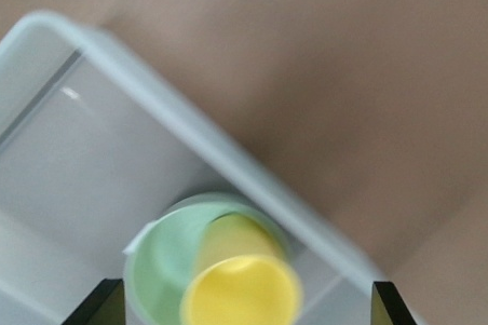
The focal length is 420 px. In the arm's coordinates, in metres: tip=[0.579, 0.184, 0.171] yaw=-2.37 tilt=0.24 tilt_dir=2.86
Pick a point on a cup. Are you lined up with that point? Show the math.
Cup: pixel (241, 302)
Where the gripper would land: (236, 145)
Error right in the image: about -0.003 m
Error up in the image: about -0.099 m
Image right, in the arm's axes = (cos(yaw), sin(yaw)) = (cos(-2.37), sin(-2.37)) = (-0.717, -0.697)
Image up, in the arm's axes = (-sin(yaw), cos(yaw)) = (0.697, -0.717)
Move = error right * image right + error up * image up = -0.003 * (-0.717, -0.697) + (-0.099) * (0.697, -0.717) = (-0.067, 0.073) m
New position = tip + move = (0.579, 0.184) + (-0.067, 0.073) = (0.512, 0.257) m
Length of the move = sqrt((-0.067)^2 + 0.073^2) = 0.099 m
Lined up (within 0.02 m)? 0.099 >= 0.02, so no
